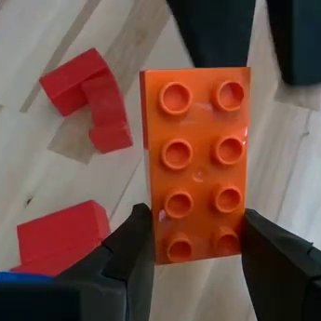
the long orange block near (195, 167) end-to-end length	60mm
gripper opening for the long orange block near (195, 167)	31mm
